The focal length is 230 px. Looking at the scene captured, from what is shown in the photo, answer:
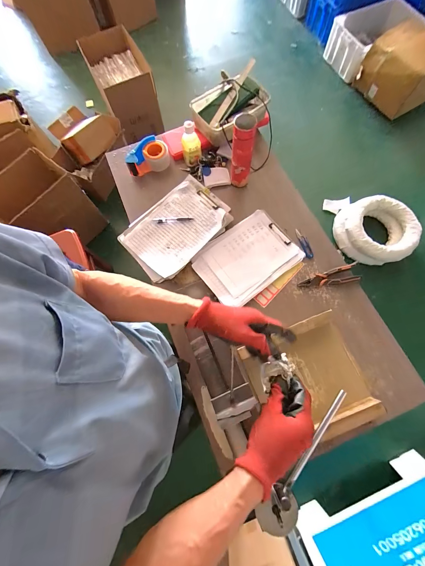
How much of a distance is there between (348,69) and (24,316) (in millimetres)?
2180

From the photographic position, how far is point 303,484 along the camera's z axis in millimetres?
1158

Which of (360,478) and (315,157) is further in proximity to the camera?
(315,157)

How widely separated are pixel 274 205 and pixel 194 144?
1.326 ft

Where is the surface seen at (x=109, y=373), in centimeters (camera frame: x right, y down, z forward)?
(-12.5, 10.9, 27.4)

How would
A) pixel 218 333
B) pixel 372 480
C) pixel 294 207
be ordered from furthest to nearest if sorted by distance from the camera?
1. pixel 372 480
2. pixel 294 207
3. pixel 218 333

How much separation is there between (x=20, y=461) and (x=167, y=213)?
705 millimetres

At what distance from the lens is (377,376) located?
2.037 ft

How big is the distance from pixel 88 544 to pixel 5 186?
5.935 ft

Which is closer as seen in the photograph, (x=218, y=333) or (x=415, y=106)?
(x=218, y=333)

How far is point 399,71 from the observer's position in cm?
129.6

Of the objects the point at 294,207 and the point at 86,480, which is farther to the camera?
the point at 294,207

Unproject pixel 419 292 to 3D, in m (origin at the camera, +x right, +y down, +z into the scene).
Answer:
(1.308, 0.062, 1.428)

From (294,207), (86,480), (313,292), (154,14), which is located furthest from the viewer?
(154,14)

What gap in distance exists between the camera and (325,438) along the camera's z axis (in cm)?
53.9

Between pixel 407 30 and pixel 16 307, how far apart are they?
2051 mm

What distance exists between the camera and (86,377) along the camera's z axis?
9.42 inches

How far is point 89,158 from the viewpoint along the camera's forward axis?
1.359 m

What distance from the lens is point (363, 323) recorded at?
66.2 cm

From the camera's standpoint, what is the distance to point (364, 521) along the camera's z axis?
866mm

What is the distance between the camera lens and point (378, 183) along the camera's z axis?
188.7cm

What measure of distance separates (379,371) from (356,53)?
1881mm

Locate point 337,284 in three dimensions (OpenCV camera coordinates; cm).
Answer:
(37.9, 0.6, 68.7)
